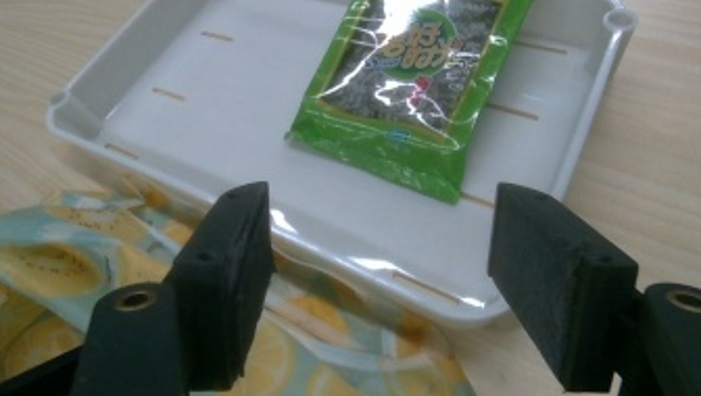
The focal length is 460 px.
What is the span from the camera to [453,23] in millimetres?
270

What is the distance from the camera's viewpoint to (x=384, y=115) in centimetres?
26.6

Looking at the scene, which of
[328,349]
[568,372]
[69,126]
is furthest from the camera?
[69,126]

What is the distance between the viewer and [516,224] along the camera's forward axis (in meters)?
0.092

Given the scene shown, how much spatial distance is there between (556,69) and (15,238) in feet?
1.025

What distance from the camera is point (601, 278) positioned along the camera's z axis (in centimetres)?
7.0

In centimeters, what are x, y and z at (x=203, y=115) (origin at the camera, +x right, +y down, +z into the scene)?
(-10.5, -5.9, 32.0)

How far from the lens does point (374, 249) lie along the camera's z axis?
25.0cm

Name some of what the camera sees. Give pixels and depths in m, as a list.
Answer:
- green snack packet (420, 59): 0.270 m
- white tray (211, 67): 0.342 m
- lemon-print cloth bag (23, 278): 0.196 m

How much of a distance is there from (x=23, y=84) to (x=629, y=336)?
0.467 meters

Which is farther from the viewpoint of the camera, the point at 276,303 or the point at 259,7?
the point at 259,7

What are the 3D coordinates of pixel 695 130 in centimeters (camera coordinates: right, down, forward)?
(19.1, -3.8, 25.2)

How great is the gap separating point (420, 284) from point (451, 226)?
0.121ft

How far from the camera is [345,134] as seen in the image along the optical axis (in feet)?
0.892

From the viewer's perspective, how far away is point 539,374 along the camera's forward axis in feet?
0.684

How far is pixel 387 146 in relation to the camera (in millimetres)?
262

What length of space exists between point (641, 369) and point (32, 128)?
0.418m

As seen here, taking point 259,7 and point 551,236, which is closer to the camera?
point 551,236
